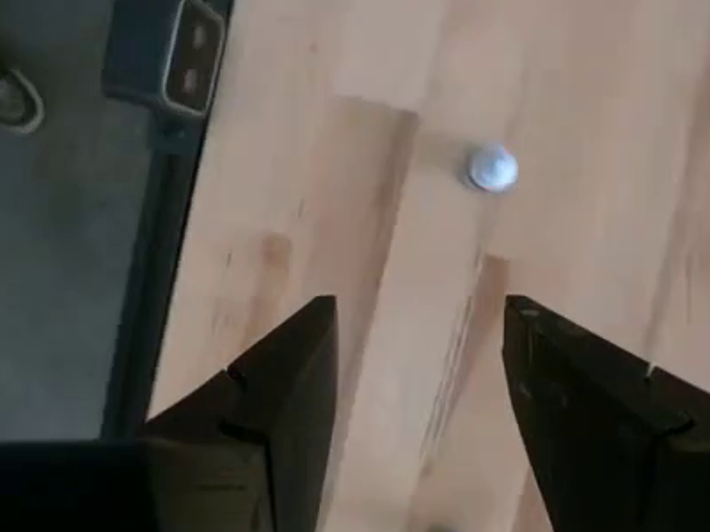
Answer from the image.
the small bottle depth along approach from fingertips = 12.4 centimeters.
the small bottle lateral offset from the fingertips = Right by 3.8 centimeters.
